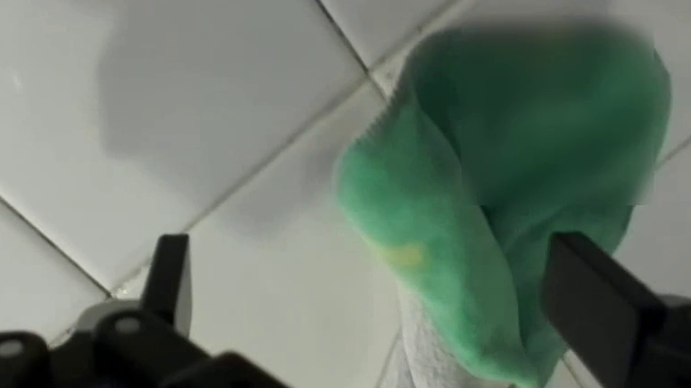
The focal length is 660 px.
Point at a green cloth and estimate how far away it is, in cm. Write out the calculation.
Position in the image: (510, 181)
Edge pixels: (404, 347), (573, 19)
Apparent size = sqrt((573 - 404)^2 + (347 - 19)^2) = 369 px
True size: about 13.4 cm
Depth = focal length * true size / apparent size = 660 * 13.4 / 369 = 24.0 cm
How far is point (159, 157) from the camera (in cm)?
20.6
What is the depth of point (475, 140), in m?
0.215
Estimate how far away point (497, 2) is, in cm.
21.6
